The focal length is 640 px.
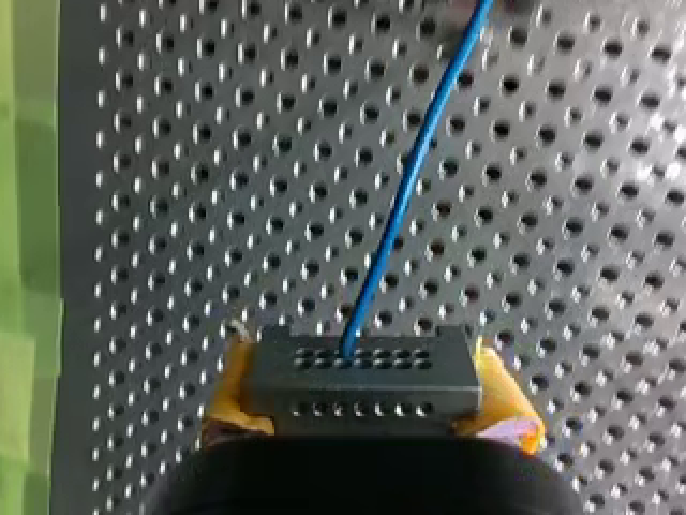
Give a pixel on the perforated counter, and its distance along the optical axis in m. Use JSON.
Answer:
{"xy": [648, 267], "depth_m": 0.296}

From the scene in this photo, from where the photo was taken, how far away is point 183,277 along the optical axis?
1.101 feet

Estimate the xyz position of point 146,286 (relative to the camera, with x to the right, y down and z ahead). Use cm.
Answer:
(-10.3, 1.5, 34.0)

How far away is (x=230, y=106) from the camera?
31.1 cm

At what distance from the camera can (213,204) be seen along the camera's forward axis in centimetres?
32.4

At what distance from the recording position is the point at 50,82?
32.3 cm

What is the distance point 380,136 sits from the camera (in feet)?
0.993

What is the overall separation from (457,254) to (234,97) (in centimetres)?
13.0

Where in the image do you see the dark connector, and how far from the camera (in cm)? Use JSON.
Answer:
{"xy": [363, 372], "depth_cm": 11.5}

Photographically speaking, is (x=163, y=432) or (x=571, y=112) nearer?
(x=571, y=112)

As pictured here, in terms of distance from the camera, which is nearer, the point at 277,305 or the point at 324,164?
the point at 324,164

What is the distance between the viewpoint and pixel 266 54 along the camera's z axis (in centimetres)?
30.3

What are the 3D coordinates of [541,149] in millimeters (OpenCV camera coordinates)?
(90, -49, 292)

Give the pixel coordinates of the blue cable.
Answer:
(401, 202)

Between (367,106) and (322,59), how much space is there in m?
0.029

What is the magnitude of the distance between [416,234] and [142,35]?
16.0 centimetres

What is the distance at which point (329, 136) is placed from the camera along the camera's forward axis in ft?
1.006

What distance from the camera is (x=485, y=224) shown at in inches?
11.98

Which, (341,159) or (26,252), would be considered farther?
(26,252)

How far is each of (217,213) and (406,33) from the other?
0.124 meters
